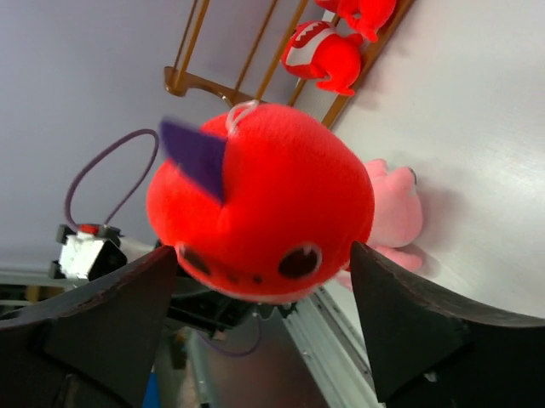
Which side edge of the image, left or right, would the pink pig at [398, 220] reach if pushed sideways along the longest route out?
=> Left
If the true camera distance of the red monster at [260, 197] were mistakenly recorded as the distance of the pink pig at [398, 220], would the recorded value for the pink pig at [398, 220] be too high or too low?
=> Too low
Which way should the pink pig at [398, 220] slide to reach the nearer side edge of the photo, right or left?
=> Right
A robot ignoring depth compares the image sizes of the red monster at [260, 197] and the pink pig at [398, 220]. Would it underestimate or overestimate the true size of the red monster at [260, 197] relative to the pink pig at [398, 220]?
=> Overestimate
